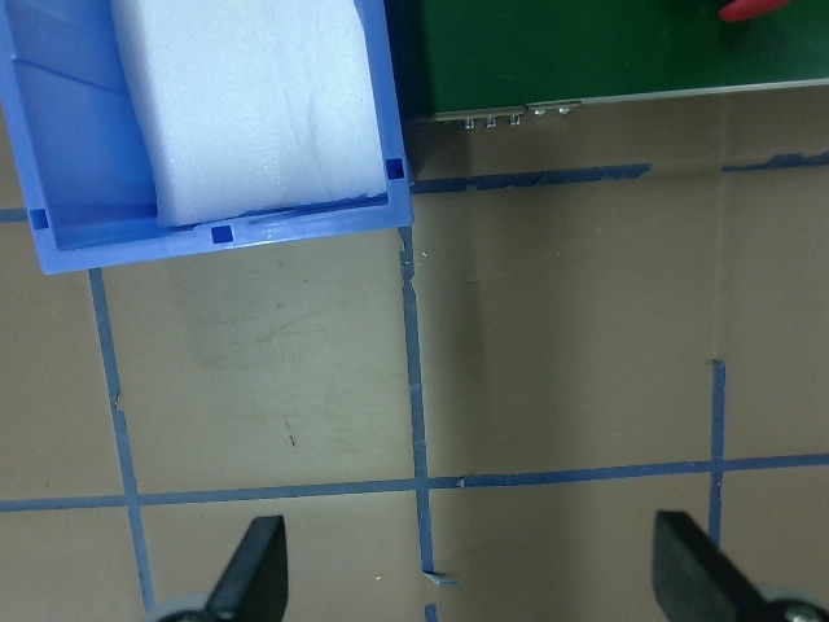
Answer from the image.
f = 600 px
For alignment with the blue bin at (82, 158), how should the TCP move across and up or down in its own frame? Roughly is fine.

left by 21cm and up by 13cm

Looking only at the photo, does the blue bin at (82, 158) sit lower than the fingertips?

no

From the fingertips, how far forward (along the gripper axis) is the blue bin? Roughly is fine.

21cm

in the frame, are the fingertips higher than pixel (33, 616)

yes

